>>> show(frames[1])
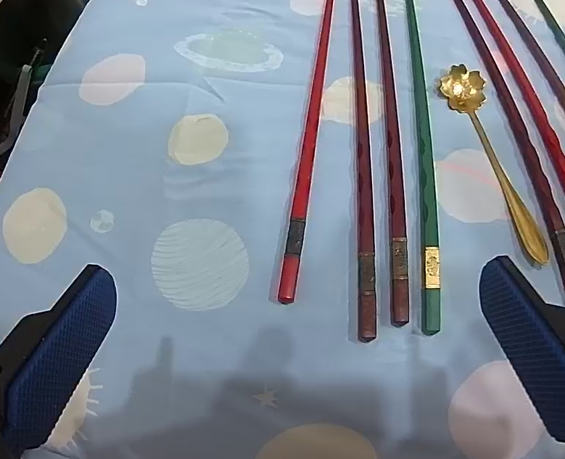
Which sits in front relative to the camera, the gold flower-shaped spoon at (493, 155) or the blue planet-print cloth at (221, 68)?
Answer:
the gold flower-shaped spoon
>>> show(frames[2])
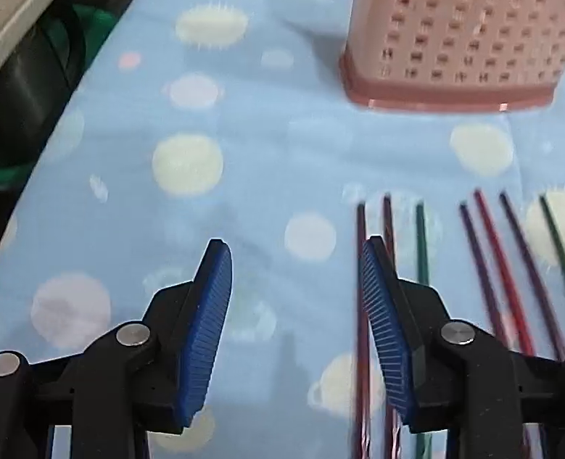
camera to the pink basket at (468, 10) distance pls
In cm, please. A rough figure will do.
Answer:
23 cm
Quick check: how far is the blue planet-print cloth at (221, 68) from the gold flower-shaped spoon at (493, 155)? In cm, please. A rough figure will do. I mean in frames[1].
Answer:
17 cm
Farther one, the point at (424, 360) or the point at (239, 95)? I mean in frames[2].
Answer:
the point at (239, 95)
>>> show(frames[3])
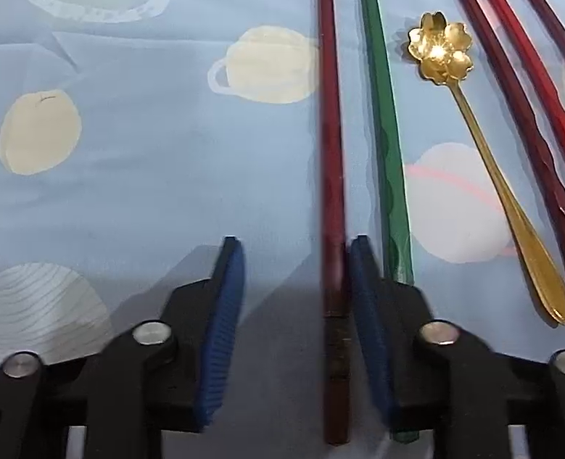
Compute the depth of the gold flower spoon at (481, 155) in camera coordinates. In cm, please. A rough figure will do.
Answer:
14 cm
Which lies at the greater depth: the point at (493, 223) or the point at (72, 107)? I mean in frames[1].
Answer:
the point at (72, 107)
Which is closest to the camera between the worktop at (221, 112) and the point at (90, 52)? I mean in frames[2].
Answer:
the worktop at (221, 112)
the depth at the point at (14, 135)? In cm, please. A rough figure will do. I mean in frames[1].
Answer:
50 cm
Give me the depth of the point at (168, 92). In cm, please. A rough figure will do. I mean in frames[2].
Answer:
31 cm
